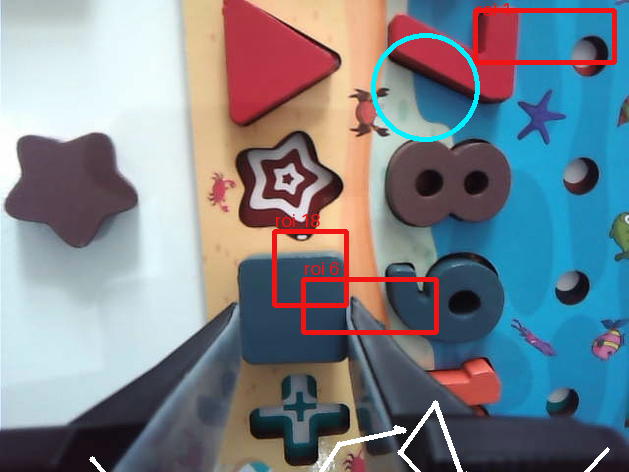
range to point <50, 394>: 5.7 inches
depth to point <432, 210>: 5.6 inches
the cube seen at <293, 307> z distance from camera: 5.3 inches
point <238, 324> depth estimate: 5.0 inches
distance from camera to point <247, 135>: 5.5 inches
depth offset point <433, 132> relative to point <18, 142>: 0.9 inches
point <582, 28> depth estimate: 5.6 inches
